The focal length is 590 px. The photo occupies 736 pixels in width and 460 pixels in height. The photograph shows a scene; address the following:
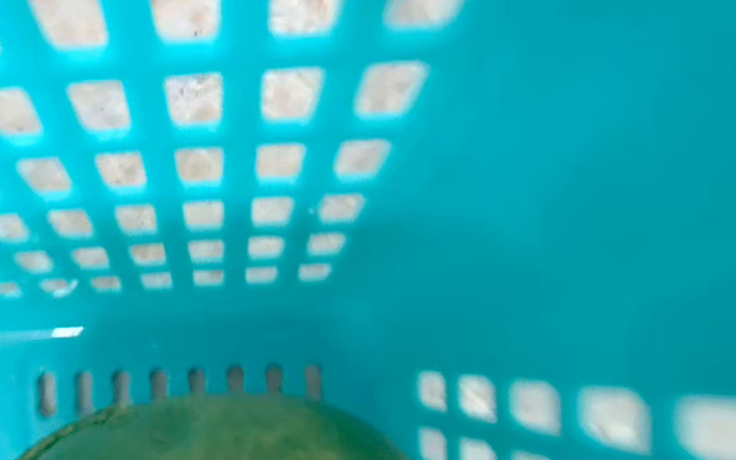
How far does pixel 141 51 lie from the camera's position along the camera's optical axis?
0.203 ft

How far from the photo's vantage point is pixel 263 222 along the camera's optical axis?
9.8cm

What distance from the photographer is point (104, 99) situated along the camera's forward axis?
0.220 feet

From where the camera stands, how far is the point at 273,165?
0.272 ft

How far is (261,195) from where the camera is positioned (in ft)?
0.295

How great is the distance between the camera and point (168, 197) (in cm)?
8.7

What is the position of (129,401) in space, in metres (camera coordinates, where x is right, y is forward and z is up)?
(-0.055, 0.126, -0.037)

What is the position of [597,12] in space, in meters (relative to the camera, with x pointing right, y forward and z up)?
(0.018, 0.066, 0.017)

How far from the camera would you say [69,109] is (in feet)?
0.218

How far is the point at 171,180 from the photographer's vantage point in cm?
8.4

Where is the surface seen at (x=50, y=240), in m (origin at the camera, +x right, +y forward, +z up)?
(-0.055, 0.094, -0.001)

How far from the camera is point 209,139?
3.00 inches
